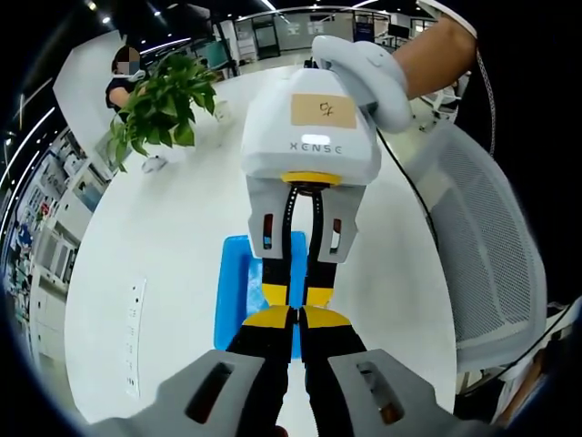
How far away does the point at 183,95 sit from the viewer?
0.358 metres

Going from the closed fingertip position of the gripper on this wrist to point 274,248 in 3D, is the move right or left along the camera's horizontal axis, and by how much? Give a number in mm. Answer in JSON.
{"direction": "left", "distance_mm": 19}

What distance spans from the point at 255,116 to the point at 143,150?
601 millimetres

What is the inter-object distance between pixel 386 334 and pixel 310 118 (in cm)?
27.8

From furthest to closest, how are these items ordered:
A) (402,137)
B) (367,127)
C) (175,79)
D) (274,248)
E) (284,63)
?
1. (284,63)
2. (402,137)
3. (175,79)
4. (274,248)
5. (367,127)

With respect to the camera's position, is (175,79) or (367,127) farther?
(175,79)

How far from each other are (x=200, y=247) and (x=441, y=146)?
51.9 centimetres

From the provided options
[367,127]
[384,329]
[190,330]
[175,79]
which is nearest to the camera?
[367,127]

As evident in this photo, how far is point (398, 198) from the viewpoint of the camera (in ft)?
1.116

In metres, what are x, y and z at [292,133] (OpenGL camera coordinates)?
(-0.001, 0.032, -0.068)

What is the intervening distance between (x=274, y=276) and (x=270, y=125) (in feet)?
0.374

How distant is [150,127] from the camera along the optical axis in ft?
1.112

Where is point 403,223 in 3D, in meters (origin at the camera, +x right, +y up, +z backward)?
(0.196, -0.007, -0.309)

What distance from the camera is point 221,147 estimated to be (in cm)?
52.5

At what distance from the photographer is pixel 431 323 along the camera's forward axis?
204 millimetres

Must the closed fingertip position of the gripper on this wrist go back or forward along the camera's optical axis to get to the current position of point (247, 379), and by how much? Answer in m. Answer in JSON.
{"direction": "back", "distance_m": 0.073}

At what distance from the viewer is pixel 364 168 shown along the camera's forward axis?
2.84 inches

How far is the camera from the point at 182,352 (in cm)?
22.2

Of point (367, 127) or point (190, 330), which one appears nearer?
point (367, 127)

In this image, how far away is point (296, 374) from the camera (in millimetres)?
199

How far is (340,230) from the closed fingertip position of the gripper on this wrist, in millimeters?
64

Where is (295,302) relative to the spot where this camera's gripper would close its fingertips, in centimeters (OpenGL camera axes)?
(-0.3, -6.1, -14.2)

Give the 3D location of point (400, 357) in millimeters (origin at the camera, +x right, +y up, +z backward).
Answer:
(149, -194, -188)

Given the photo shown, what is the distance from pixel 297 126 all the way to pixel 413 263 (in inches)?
11.64

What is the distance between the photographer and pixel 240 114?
25.90 inches

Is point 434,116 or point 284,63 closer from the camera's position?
point 434,116

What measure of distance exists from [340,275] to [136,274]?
43.3cm
